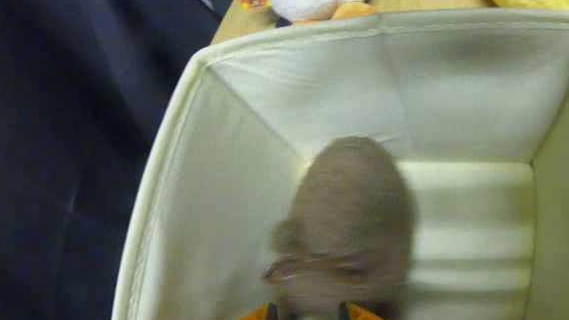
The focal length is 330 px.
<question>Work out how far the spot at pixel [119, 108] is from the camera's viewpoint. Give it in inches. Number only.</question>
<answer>28.4</answer>
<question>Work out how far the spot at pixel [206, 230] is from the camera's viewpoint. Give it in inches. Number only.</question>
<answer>7.0</answer>
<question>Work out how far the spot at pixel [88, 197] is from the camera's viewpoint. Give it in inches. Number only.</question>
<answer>23.7</answer>
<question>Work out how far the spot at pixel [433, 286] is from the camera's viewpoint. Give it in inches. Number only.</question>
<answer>8.3</answer>
